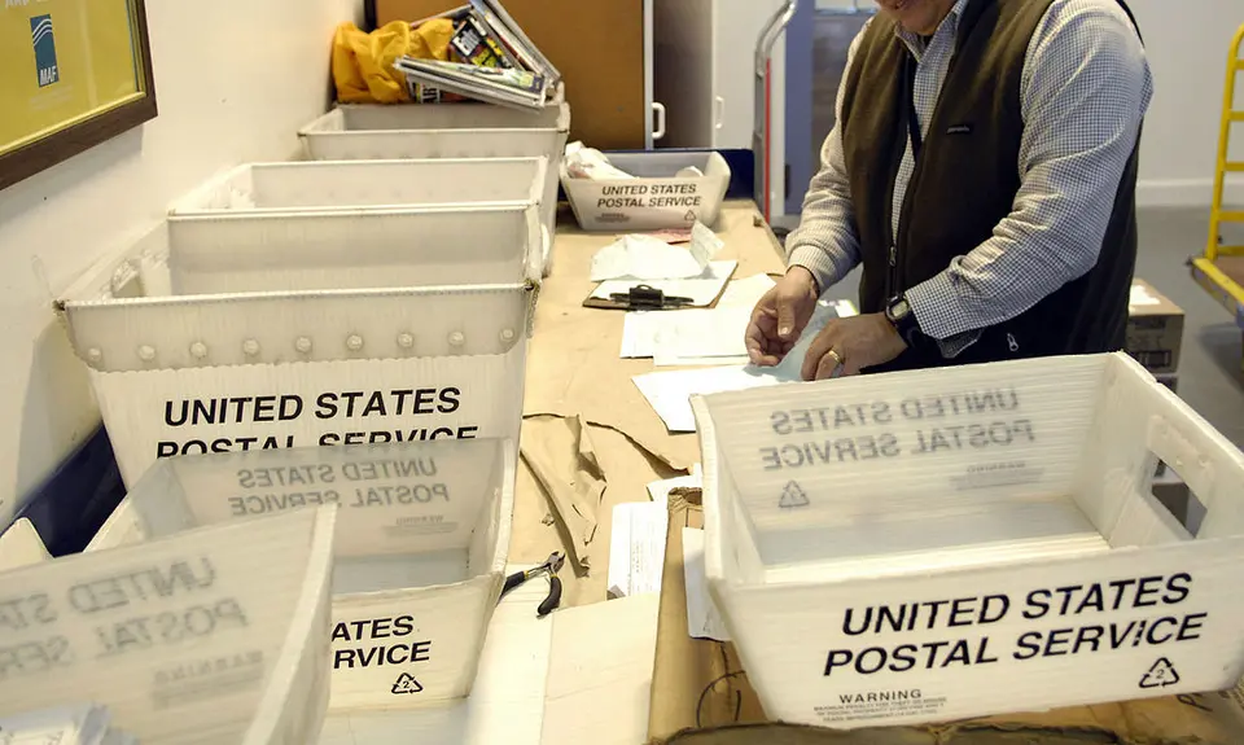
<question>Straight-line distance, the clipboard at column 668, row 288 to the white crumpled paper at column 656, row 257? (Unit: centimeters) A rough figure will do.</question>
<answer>14</answer>
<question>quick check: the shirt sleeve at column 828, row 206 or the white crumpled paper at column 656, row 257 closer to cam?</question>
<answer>shirt sleeve</answer>
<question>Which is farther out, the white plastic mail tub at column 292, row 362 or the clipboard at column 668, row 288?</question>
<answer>clipboard</answer>
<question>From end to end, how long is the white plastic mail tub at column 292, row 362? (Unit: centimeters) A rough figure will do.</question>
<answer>46</answer>
